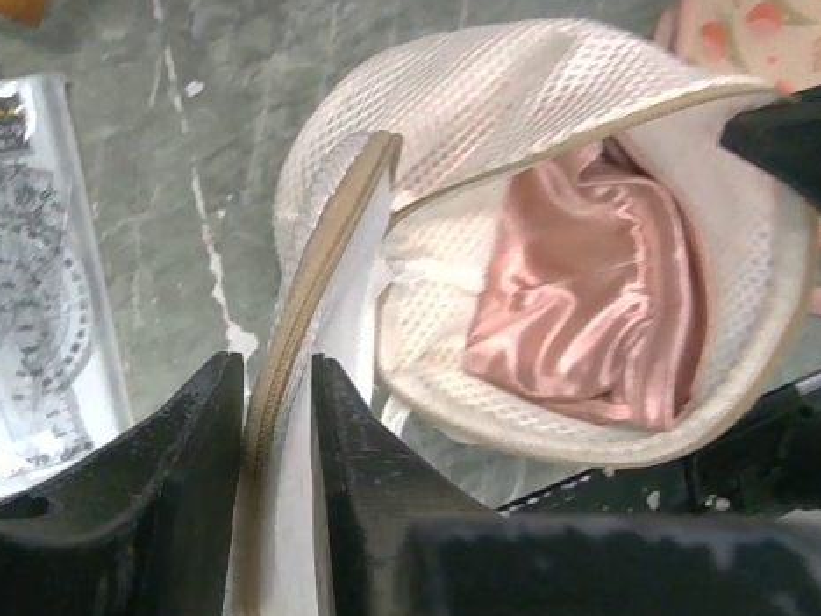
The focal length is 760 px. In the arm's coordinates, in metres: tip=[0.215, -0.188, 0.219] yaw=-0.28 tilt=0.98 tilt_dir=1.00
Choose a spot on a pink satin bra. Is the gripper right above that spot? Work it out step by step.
Pink satin bra: pixel (576, 292)
Where the gripper would land: (111, 326)
Error right in the image ≈ 0.180 m
Error up in the image ≈ 0.016 m
Image right, in the arm's axes = (cos(yaw), sin(yaw)) = (cos(-0.28), sin(-0.28)) = (0.961, -0.276)
Image up, in the arm's axes = (-sin(yaw), cos(yaw)) = (0.276, 0.961)
Move = error right × image right + error up × image up = 0.180 × (0.961, -0.276) + 0.016 × (0.276, 0.961) = (0.177, -0.034) m
New position = tip + move = (0.215, -0.188) + (0.177, -0.034) = (0.392, -0.222) m
Length of the move = √(0.177² + (-0.034)²) = 0.180 m
Lined up (within 0.02 m)? 0.180 ≥ 0.02, so no
